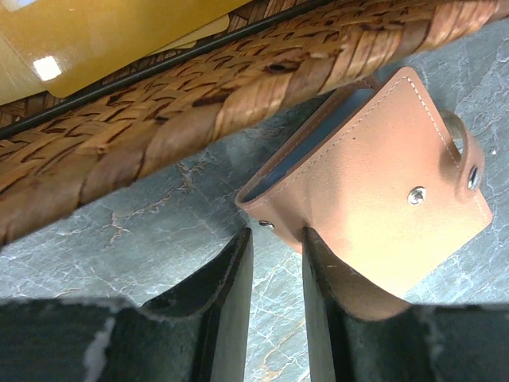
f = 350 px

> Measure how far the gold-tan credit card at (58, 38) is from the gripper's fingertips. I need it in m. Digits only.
0.101
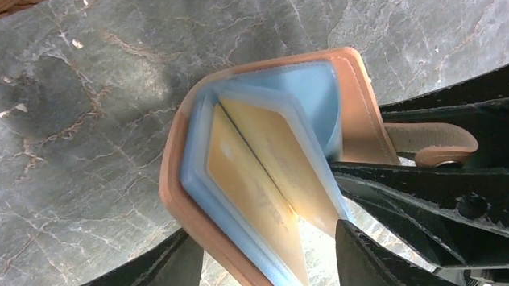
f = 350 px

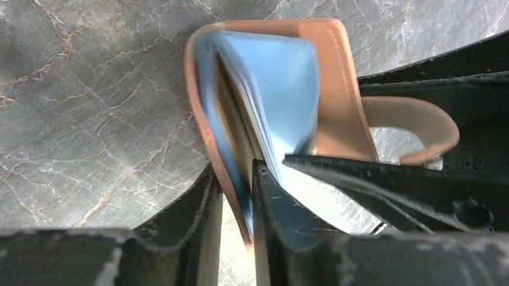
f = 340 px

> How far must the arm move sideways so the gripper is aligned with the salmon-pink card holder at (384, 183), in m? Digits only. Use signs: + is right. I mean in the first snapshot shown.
0.043
